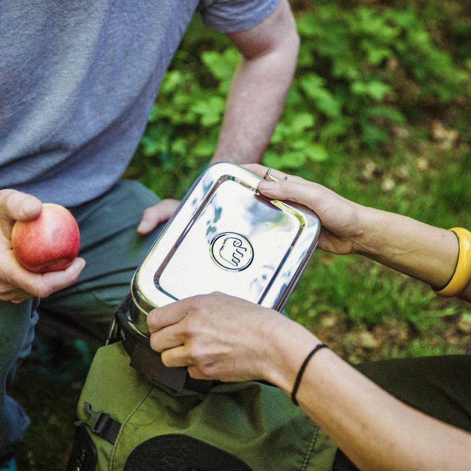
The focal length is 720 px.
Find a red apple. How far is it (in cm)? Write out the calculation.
Location: (47, 240)
Opposite edges: (19, 262), (75, 218)
Apparent size = sqrt((75 - 19)^2 + (262 - 218)^2) = 71 px
Real size ≈ 7.4 cm
Depth = focal length * real size / apparent size = 720 * 7.4 / 71 = 75.0 cm
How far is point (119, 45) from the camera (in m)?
0.89
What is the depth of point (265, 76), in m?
1.04
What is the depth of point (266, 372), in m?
0.69
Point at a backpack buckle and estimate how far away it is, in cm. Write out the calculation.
Location: (101, 424)
Opposite edges: (83, 403), (117, 435)
Apparent size = sqrt((117 - 83)^2 + (435 - 403)^2) = 47 px
Real size ≈ 4.8 cm
Depth = focal length * real size / apparent size = 720 * 4.8 / 47 = 73.5 cm
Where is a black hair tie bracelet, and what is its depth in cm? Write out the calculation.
Location: (303, 369)
Opposite edges: (291, 400), (319, 343)
Apparent size = sqrt((319 - 291)^2 + (400 - 343)^2) = 64 px
Real size ≈ 5.9 cm
Depth = focal length * real size / apparent size = 720 * 5.9 / 64 = 66.4 cm
